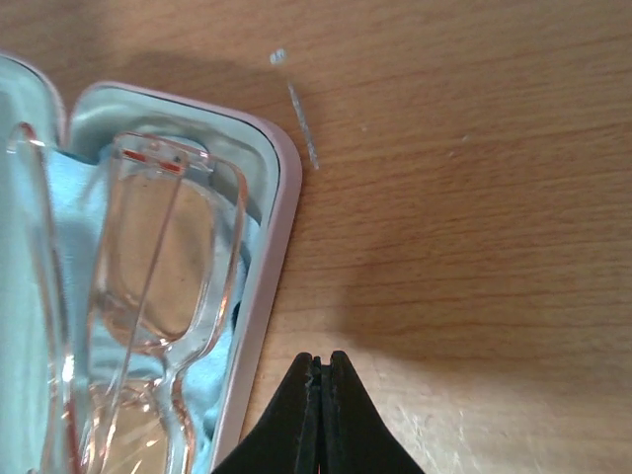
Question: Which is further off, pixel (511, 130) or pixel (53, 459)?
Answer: pixel (53, 459)

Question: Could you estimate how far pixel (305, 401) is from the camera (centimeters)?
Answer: 6.8

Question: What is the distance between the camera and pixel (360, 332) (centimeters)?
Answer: 10.5

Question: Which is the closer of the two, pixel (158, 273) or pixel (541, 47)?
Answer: pixel (541, 47)

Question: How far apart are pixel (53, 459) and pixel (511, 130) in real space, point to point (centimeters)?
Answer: 16.9

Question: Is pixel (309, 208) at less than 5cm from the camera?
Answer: nope

